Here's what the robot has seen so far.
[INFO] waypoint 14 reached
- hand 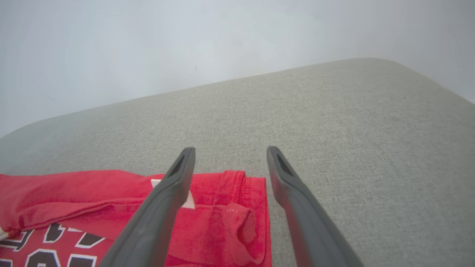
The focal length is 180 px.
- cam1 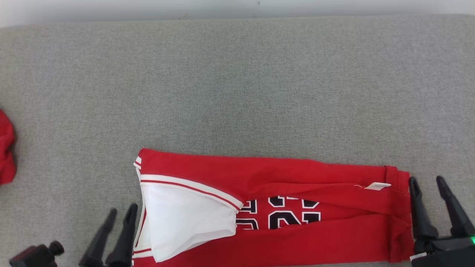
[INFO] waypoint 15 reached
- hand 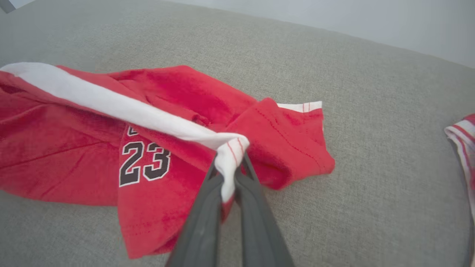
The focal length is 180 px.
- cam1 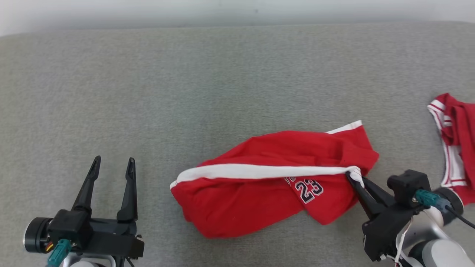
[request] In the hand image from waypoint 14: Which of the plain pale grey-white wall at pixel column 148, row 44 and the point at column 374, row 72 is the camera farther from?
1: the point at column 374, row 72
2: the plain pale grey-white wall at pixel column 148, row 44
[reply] 2
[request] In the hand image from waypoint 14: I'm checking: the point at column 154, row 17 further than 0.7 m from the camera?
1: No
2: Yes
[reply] 1
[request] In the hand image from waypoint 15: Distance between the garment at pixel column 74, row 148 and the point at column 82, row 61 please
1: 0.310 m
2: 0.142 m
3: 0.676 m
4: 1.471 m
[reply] 2
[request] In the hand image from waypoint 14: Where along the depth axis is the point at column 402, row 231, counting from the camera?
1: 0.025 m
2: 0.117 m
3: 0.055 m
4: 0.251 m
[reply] 2
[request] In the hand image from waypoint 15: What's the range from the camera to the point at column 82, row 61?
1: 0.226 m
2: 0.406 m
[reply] 1
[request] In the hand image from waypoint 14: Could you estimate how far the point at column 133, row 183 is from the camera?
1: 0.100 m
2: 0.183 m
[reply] 2
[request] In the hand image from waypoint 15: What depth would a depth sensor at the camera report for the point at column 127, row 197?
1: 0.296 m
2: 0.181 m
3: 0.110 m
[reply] 3
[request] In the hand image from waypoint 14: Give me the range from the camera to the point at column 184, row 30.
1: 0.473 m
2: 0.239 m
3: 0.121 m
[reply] 1
